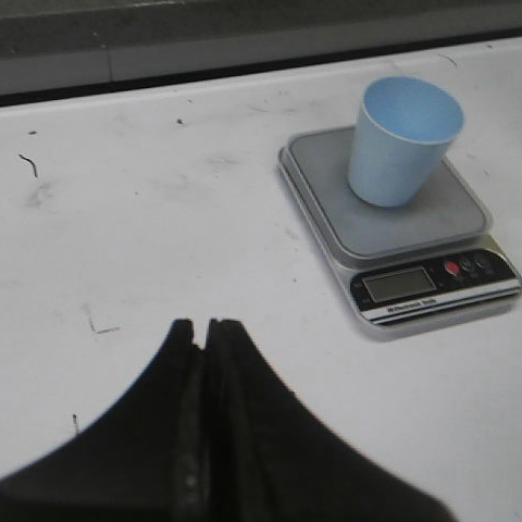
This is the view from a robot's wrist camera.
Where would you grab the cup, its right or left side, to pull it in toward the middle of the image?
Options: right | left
left
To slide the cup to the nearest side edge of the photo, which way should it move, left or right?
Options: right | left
right
